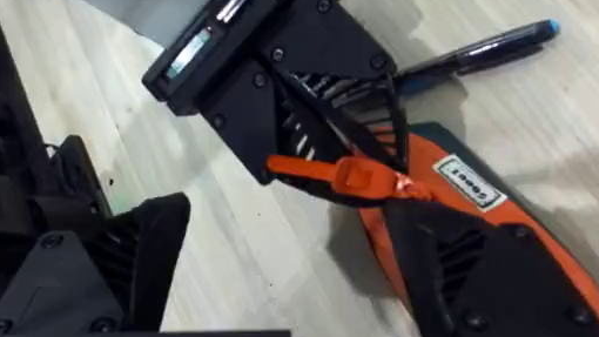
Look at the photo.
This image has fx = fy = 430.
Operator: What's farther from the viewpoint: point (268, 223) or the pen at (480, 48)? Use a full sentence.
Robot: Of point (268, 223) and the pen at (480, 48), the camera is farther from point (268, 223).
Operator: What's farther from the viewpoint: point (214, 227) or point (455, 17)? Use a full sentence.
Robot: Of point (214, 227) and point (455, 17), the camera is farther from point (214, 227).
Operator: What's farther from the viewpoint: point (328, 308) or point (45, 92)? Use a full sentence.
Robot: Of point (328, 308) and point (45, 92), the camera is farther from point (45, 92).
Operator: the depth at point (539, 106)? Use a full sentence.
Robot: From where the picture was taken, point (539, 106) is about 255mm away.
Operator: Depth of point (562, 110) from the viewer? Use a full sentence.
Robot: Point (562, 110) appears at a camera distance of 250mm.
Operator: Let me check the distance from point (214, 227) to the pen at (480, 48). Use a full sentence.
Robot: The actual distance between point (214, 227) and the pen at (480, 48) is close to 256mm.
